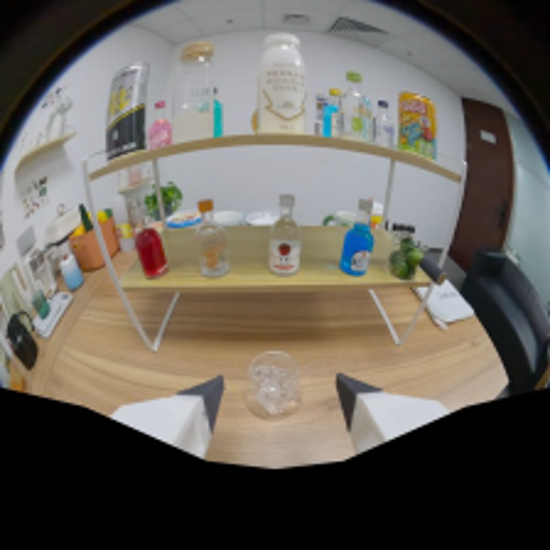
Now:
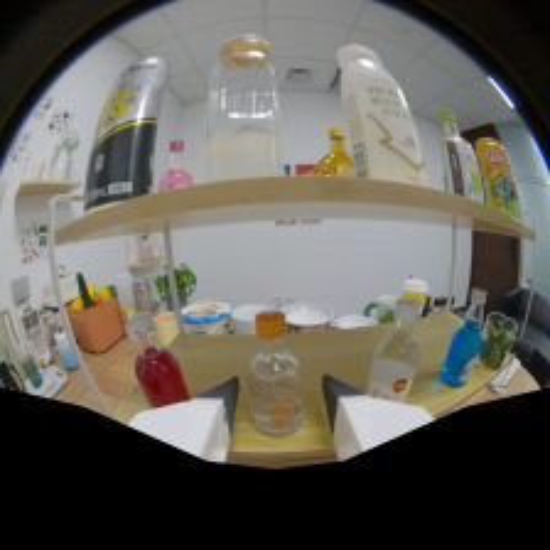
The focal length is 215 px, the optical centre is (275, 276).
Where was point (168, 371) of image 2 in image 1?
[154, 241]
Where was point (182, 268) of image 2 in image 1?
[169, 186]
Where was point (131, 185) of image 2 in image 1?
[134, 143]
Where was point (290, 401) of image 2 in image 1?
[215, 249]
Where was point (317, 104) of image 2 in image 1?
[313, 41]
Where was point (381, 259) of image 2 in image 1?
[364, 183]
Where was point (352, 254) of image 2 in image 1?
[335, 174]
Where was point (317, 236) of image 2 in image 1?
[302, 155]
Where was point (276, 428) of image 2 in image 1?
[210, 270]
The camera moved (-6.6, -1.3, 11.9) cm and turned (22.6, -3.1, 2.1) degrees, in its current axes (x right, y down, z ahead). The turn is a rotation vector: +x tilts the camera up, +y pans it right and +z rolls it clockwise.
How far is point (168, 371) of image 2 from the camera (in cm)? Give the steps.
Match in image 1: (154, 241)
Lens distortion: too large to triangulate
Estimated depth ≈ 12.9 cm
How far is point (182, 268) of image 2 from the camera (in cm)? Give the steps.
Match in image 1: (169, 186)
Lens distortion: too large to triangulate
Estimated depth ≈ 129.2 cm
